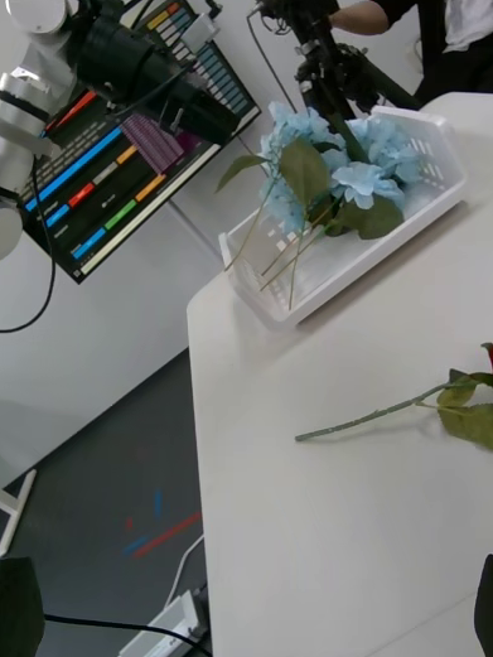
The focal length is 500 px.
Q1. Which sits closer to the camera, the spot at pixel (208, 187) or the spot at pixel (453, 56), in this frame?
A1. The spot at pixel (453, 56), by the look of it.

Q2. How far does the spot at pixel (180, 401) lie from the point of view of this shot? No need to be exact.
A2. Around 252 cm.

Q3. Tell me if the spot at pixel (475, 448) is nearer to the camera than 57 cm. (yes/no)
A3. Yes.

